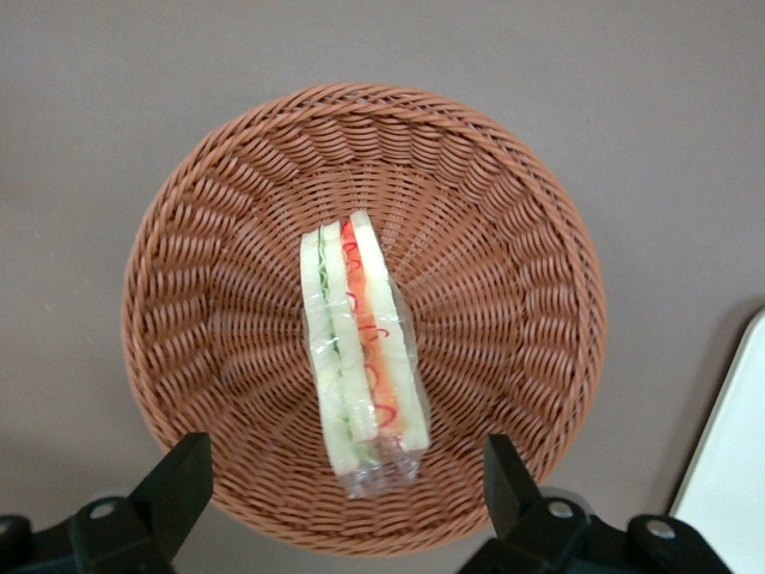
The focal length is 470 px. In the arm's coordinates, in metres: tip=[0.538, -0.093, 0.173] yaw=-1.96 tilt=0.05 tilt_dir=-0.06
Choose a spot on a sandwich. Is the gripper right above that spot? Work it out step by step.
Sandwich: at (361, 356)
Where the gripper would land: (362, 386)
Gap right in the picture ≈ 0.000 m
Gap up in the picture ≈ 0.012 m
Picture right, in the arm's axes = (cos(yaw), sin(yaw)) = (cos(-1.96), sin(-1.96)) = (-0.379, -0.925)
Picture up, in the arm's axes = (-sin(yaw), cos(yaw)) = (0.925, -0.379)
Move = gap right × picture right + gap up × picture up = 0.000 × (-0.379, -0.925) + 0.012 × (0.925, -0.379) = (0.011, -0.005) m
Target = tip + move = (0.538, -0.093) + (0.011, -0.005) = (0.549, -0.098) m
Length of the move = √(0.011² + (-0.005)²) = 0.012 m
Lined up (within 0.02 m)? 0.012 < 0.02, so yes
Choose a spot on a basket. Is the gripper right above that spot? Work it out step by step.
Basket: at (239, 238)
Where the gripper would land: (362, 386)
Gap right in the picture ≈ -0.088 m
Gap up in the picture ≈ 0.071 m
Picture right, in the arm's axes = (cos(yaw), sin(yaw)) = (cos(-1.96), sin(-1.96)) = (-0.379, -0.925)
Picture up, in the arm's axes = (-sin(yaw), cos(yaw)) = (0.925, -0.379)
Move = gap right × picture right + gap up × picture up = -0.088 × (-0.379, -0.925) + 0.071 × (0.925, -0.379) = (0.099, 0.054) m
Target = tip + move = (0.538, -0.093) + (0.099, 0.054) = (0.637, -0.039) m
Length of the move = √(0.099² + 0.054²) = 0.113 m
Lined up (within 0.02 m)? 0.113 ≥ 0.02, so no
